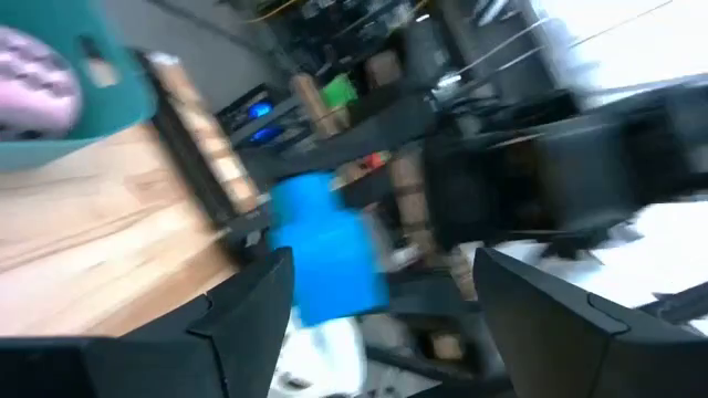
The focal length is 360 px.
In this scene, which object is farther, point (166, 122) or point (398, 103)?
point (166, 122)

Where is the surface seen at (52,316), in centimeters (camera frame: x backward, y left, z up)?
(-31.1, 26.7, -10.0)

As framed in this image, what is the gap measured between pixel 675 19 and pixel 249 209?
11.104 ft

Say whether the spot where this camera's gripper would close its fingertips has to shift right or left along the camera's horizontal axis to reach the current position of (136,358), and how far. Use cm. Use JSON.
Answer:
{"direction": "left", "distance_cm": 3.5}

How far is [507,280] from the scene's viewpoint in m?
0.087

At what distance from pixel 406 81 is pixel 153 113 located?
0.521m

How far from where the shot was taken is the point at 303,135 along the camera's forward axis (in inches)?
121.56

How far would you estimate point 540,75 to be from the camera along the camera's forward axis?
14.637 ft

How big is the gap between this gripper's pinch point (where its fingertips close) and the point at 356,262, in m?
0.030

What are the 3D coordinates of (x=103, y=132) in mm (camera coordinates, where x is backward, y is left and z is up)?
(-368, 262, 73)

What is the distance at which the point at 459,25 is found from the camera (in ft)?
14.429

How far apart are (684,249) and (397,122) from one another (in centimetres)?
434.4

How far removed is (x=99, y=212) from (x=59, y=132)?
101mm

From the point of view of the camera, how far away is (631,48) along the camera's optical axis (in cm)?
307.7

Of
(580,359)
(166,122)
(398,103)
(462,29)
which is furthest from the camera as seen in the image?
(462,29)

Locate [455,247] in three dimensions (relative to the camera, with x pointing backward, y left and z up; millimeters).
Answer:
(-185, -51, -23)

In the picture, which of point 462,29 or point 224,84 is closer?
point 224,84

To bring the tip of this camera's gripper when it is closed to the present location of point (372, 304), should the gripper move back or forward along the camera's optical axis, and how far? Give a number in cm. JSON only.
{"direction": "forward", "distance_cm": 2.9}

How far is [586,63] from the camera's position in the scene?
377.0cm

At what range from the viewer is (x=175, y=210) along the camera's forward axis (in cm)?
51.7

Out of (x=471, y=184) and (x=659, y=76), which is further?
(x=659, y=76)

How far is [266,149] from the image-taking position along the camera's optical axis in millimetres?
2664

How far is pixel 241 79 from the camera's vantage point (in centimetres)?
345.8

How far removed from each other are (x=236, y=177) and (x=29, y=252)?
419mm

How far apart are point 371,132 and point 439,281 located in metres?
0.078

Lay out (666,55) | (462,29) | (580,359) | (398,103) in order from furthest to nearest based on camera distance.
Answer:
(462,29) > (666,55) > (398,103) > (580,359)

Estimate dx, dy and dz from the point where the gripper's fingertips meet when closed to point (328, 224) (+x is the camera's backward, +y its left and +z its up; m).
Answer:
(-0.032, 0.021, 0.010)
